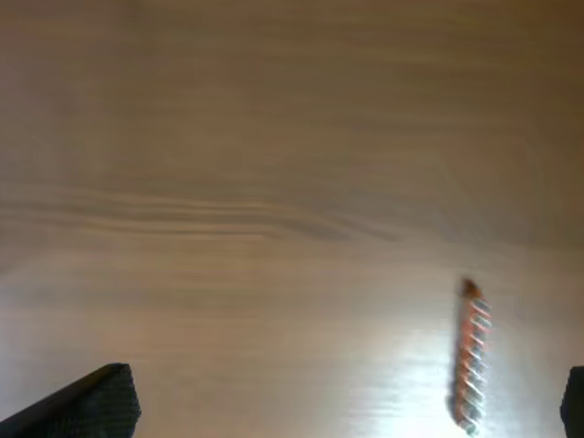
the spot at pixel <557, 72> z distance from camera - 13 inches
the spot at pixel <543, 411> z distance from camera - 14 inches
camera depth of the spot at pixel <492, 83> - 13 inches
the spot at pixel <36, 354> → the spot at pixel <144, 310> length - 4 inches
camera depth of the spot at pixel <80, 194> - 14 inches
